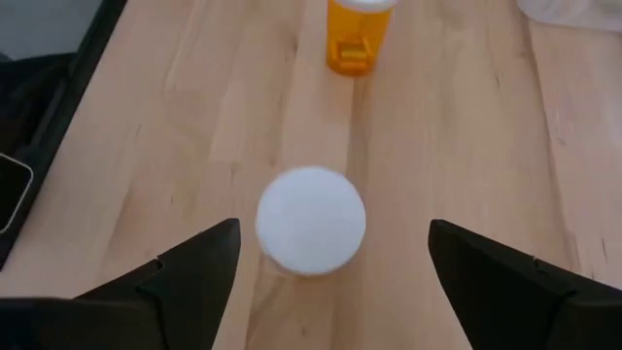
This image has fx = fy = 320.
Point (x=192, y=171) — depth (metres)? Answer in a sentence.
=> In camera coordinates, point (x=192, y=171) has a depth of 0.20 metres.
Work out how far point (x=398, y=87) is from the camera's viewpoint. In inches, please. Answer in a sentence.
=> The distance between the lens and point (x=398, y=87) is 9 inches.
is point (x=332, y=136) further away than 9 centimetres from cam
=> Yes.
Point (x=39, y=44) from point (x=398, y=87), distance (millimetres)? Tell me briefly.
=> Straight-line distance, point (x=39, y=44) to point (x=398, y=87): 257 millimetres.
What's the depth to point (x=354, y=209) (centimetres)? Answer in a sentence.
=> From where the picture was taken, point (x=354, y=209) is about 13 centimetres away.
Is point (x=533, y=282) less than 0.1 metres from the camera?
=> Yes.
